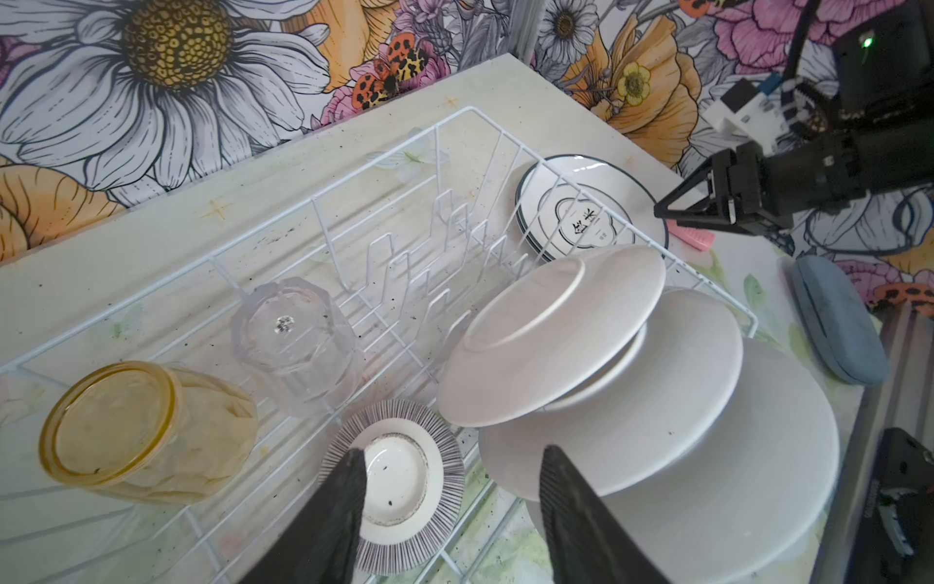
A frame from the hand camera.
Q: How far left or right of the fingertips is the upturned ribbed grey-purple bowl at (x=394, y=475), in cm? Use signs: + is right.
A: -3.8
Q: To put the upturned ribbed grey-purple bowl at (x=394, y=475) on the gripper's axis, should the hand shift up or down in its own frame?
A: down
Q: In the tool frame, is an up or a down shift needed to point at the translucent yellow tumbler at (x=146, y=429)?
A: down
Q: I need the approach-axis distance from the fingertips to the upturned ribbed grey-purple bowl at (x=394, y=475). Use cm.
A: 7.8
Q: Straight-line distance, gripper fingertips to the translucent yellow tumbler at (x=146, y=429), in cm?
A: 19.3
